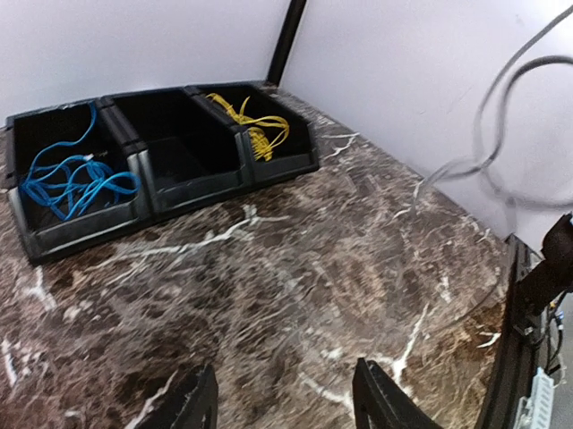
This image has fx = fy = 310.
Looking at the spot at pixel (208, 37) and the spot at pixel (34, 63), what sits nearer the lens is the spot at pixel (34, 63).
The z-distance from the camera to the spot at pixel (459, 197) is 60 cm.
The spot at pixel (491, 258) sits 44 cm from the camera.
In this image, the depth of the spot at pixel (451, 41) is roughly 49 cm.
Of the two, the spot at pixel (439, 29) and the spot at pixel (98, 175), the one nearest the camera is the spot at pixel (98, 175).
